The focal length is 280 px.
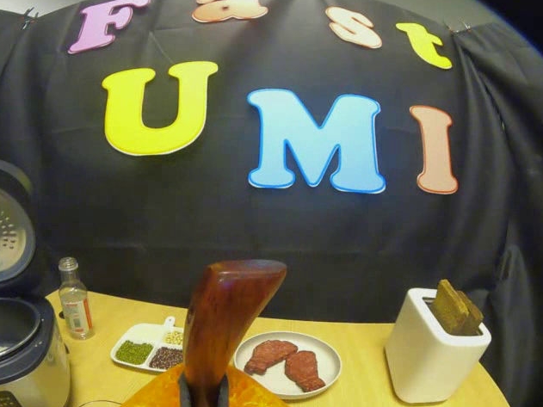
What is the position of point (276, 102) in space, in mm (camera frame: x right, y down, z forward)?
(28, -308, 702)

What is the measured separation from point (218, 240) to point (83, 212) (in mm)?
412

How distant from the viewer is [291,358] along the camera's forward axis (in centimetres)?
45.4

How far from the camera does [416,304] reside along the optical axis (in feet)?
1.417

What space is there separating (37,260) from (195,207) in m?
0.436

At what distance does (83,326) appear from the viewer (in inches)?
16.44

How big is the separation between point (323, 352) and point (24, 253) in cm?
58.9

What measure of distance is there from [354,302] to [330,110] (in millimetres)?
611

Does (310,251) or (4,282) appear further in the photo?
(310,251)

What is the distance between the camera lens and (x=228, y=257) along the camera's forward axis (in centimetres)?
71.0

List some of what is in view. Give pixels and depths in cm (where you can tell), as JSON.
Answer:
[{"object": "small bottle", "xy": [72, 299], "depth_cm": 40.5}, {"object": "white toaster", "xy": [431, 355]}, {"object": "dark wooden spoon", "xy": [227, 312], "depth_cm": 8.4}]

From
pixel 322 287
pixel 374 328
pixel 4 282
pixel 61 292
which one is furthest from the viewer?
pixel 322 287

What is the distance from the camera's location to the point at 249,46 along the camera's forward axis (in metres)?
0.702

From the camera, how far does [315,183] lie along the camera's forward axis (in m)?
0.721

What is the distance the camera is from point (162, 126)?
69.3 cm

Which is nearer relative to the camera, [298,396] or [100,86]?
[298,396]

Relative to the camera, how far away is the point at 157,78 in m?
0.680

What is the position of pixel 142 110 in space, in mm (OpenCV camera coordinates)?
(-340, -315, 683)
